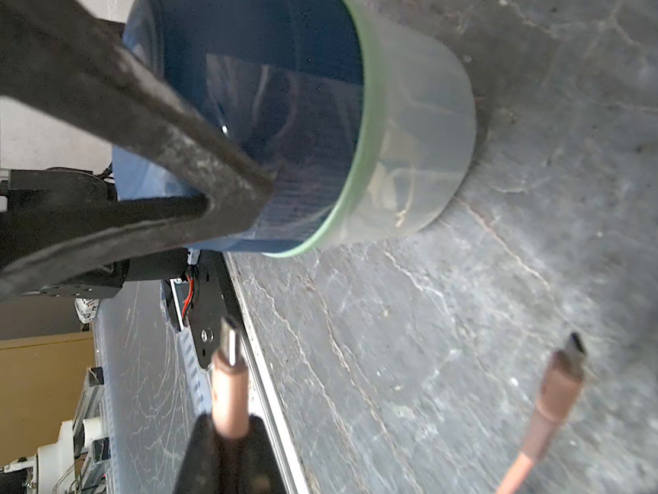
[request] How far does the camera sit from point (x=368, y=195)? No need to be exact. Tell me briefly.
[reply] Looks like 12 centimetres.
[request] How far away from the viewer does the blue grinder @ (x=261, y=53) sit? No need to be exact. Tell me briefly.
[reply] I'd estimate 9 centimetres.
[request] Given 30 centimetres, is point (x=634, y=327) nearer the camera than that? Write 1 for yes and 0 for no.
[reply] 1
